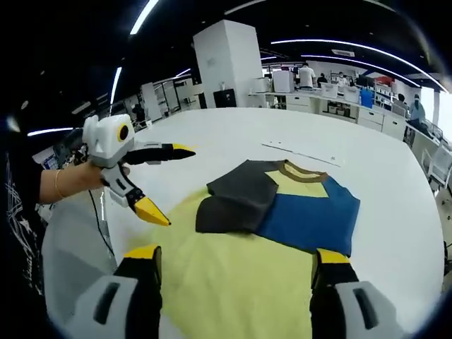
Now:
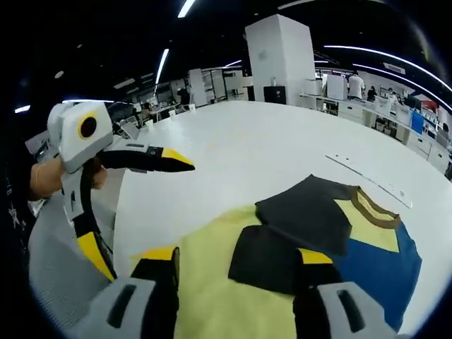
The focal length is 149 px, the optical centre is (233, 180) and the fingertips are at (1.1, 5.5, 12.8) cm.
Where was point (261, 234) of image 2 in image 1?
[213, 201]
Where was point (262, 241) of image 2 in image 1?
[214, 205]
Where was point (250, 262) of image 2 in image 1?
[209, 219]
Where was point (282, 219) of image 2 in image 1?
[226, 190]
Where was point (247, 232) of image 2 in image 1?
[204, 203]
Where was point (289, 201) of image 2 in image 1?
[229, 179]
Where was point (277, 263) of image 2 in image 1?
[225, 215]
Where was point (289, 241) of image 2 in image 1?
[232, 202]
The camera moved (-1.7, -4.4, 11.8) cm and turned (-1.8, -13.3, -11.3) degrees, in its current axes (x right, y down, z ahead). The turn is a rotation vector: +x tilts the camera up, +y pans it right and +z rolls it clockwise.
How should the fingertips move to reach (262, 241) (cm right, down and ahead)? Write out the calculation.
Match in image 1: (214, 205)
Lens distortion: too large to triangulate
Estimated depth ≈ 18.9 cm
Right of the camera ≈ 3.9 cm
Down from the camera ≈ 8.3 cm
From the fingertips = (right, down, depth) - fingertips = (3.9, 8.3, 18.9) - (1.1, 5.5, 12.8) = (2.8, 2.8, 6.1) cm
Between the fingers? no
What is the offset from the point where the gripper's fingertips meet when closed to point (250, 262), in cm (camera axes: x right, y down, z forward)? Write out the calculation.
Match in image 1: (209, 219)
Lens distortion: too large to triangulate
Estimated depth ≈ 16.8 cm
Right of the camera ≈ 2.1 cm
Down from the camera ≈ 10.4 cm
From the fingertips = (right, down, depth) - fingertips = (2.1, 10.4, 16.8) - (1.1, 5.5, 12.8) = (1.0, 4.9, 4.0) cm
Between the fingers? no
